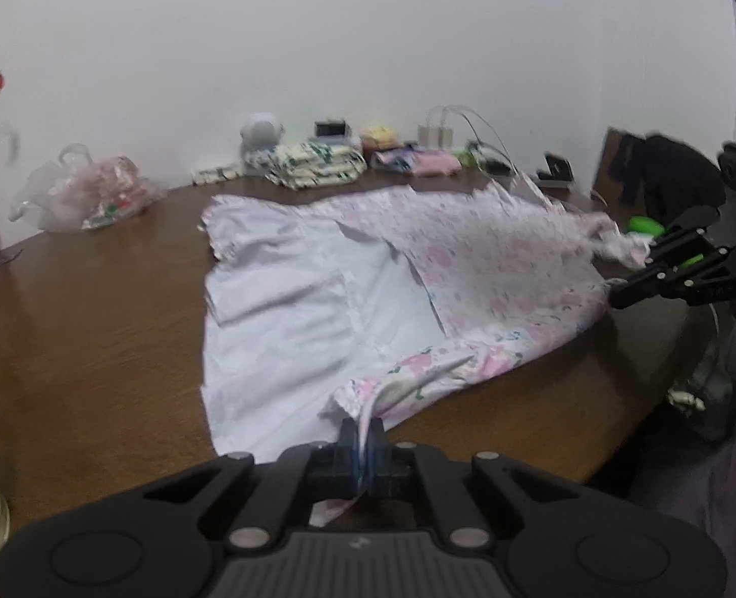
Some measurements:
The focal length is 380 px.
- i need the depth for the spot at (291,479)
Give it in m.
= 0.079
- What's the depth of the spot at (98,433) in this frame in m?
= 0.163
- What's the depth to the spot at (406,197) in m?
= 0.496
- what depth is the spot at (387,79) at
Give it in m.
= 0.809
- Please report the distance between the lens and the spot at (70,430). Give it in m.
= 0.161
